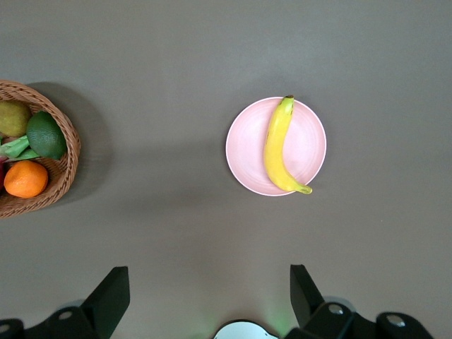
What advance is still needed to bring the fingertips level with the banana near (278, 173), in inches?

14.9 in

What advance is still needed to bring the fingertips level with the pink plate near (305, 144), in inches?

15.7 in

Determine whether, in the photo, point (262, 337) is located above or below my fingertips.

Below

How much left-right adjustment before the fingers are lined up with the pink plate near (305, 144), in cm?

Right by 17.2 cm

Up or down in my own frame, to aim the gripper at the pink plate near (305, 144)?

Up

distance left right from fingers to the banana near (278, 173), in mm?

Right by 115 mm

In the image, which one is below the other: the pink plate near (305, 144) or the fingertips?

The fingertips

